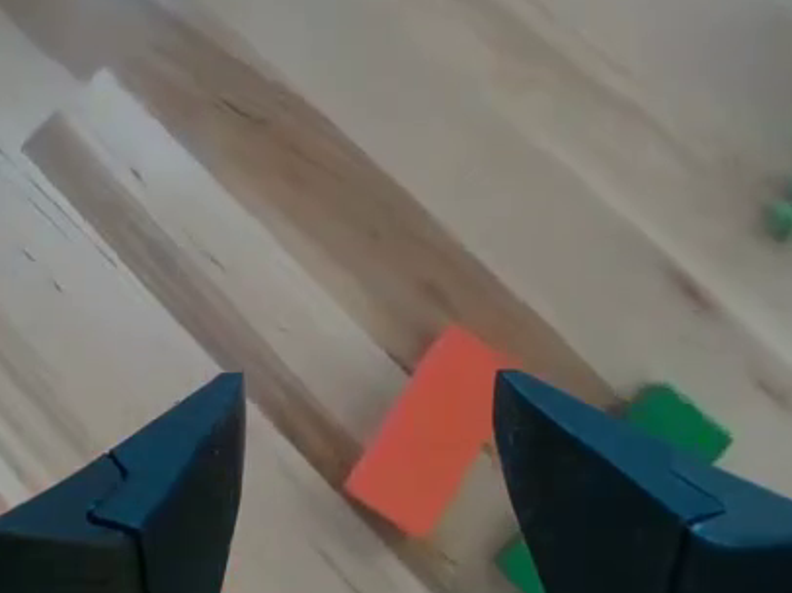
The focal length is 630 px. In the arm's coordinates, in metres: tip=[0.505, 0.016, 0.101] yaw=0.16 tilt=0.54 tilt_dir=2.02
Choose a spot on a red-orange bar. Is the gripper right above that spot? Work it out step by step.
Red-orange bar: pixel (426, 430)
Spot straight below the gripper: (400, 389)
Offset right in the picture: about 0.008 m
Offset up in the picture: about -0.012 m
Picture right, in the arm's axes = (cos(yaw), sin(yaw)) = (cos(0.16), sin(0.16)) = (0.987, 0.159)
Picture up, in the arm's axes = (-sin(yaw), cos(yaw)) = (-0.159, 0.987)
Move = offset right * picture right + offset up * picture up = 0.008 * (0.987, 0.159) + (-0.012) * (-0.159, 0.987) = (0.010, -0.011) m
New position = tip + move = (0.505, 0.016) + (0.010, -0.011) = (0.515, 0.005) m
Length of the move = sqrt(0.010^2 + (-0.011)^2) = 0.015 m
Lined up (within 0.02 m)? 0.015 < 0.02, so yes
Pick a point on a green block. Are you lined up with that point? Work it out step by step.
Green block: pixel (675, 426)
Spot straight below the gripper: (400, 389)
Offset right in the picture: about 0.083 m
Offset up in the picture: about -0.011 m
Picture right, in the arm's axes = (cos(yaw), sin(yaw)) = (cos(0.16), sin(0.16)) = (0.987, 0.159)
Picture up, in the arm's axes = (-sin(yaw), cos(yaw)) = (-0.159, 0.987)
Move = offset right * picture right + offset up * picture up = 0.083 * (0.987, 0.159) + (-0.011) * (-0.159, 0.987) = (0.084, 0.002) m
New position = tip + move = (0.505, 0.016) + (0.084, 0.002) = (0.589, 0.018) m
Length of the move = sqrt(0.084^2 + 0.002^2) = 0.084 m
Lined up (within 0.02 m)? 0.084 >= 0.02, so no
